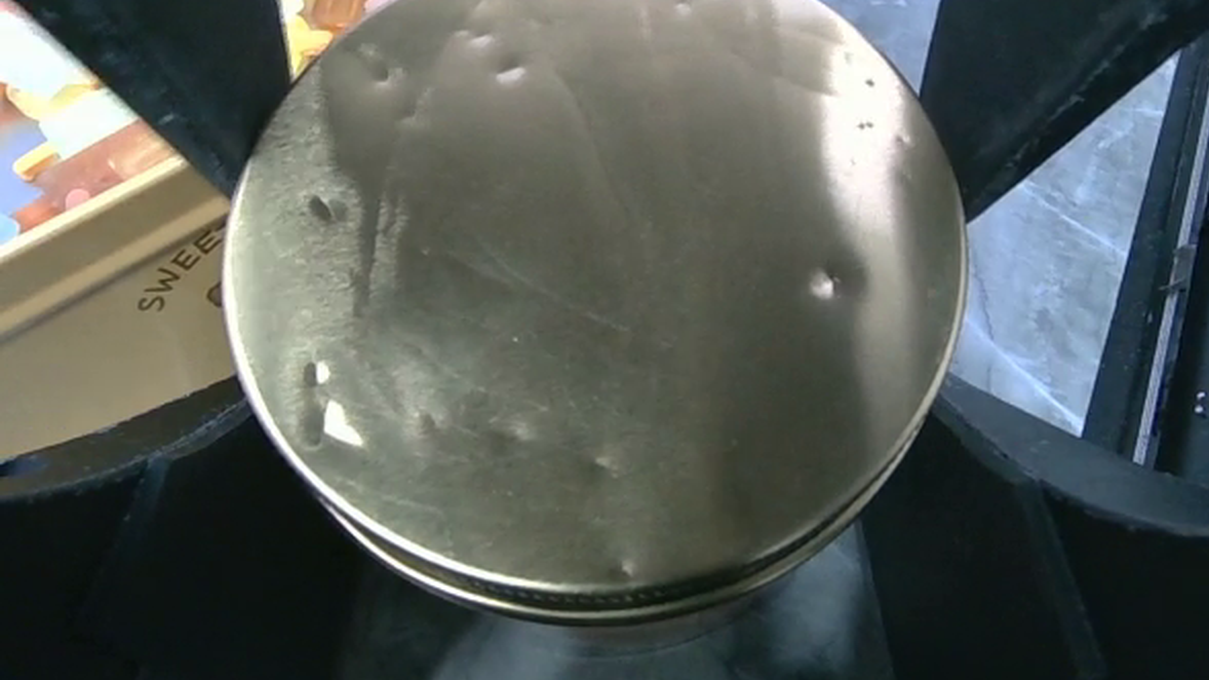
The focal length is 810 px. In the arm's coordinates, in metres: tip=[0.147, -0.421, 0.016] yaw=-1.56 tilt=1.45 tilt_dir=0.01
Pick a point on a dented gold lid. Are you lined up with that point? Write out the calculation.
Dented gold lid: at (596, 274)
Going straight down, the gripper lands at: (622, 332)
Offset right in the picture ≈ -0.001 m
Offset up in the picture ≈ -0.025 m (measured parallel to the ground, though from here the point appears above the landing spot)
Picture right, in the arm's axes = (cos(yaw), sin(yaw)) = (cos(-1.56), sin(-1.56)) = (0.011, -1.000)
Picture up, in the arm's axes = (-sin(yaw), cos(yaw)) = (1.000, 0.011)
Move = offset right · picture right + offset up · picture up = -0.001 · (0.011, -1.000) + (-0.025) · (1.000, 0.011) = (-0.025, 0.001) m
Goal = tip + move = (0.147, -0.421) + (-0.025, 0.001) = (0.122, -0.420) m
Length of the move = √((-0.025)² + 0.001²) = 0.025 m
Lined up (within 0.02 m)? 0.025 ≥ 0.02, so no
